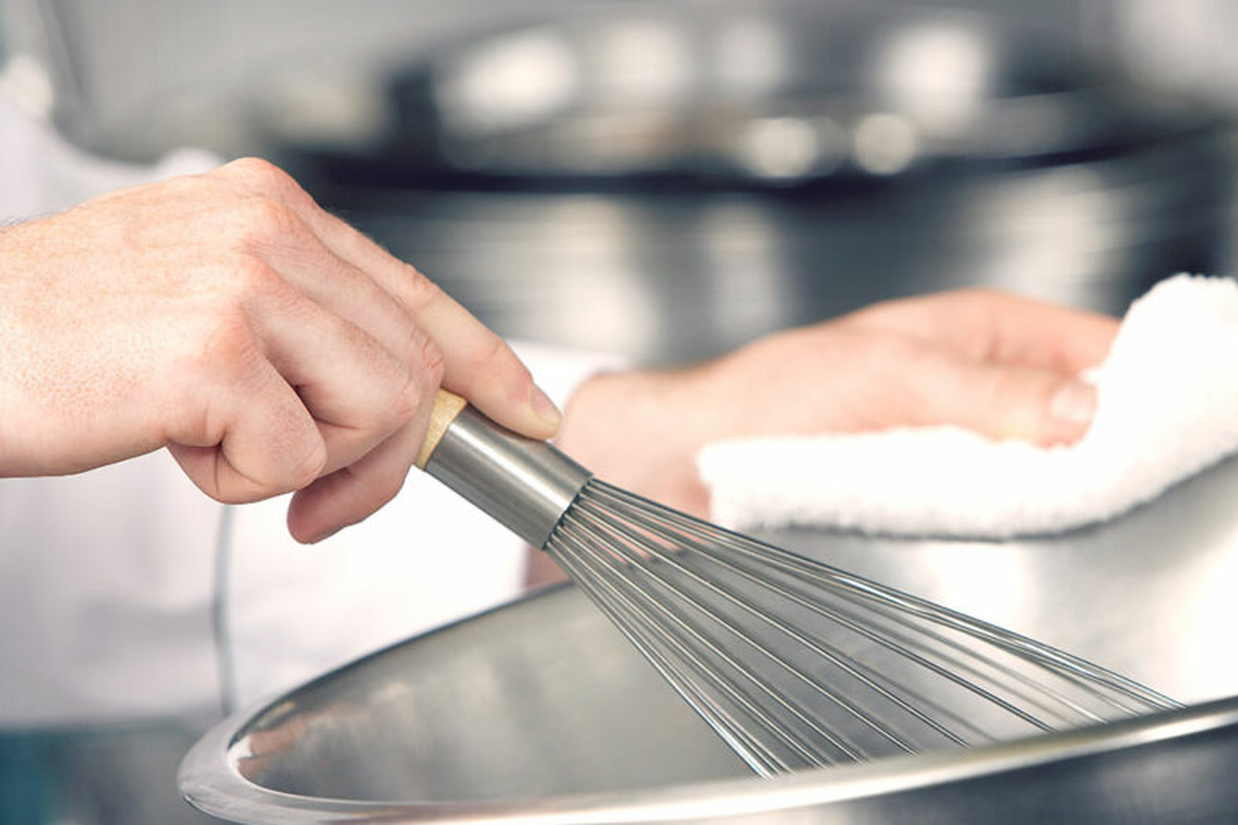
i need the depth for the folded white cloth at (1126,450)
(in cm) 61.6cm
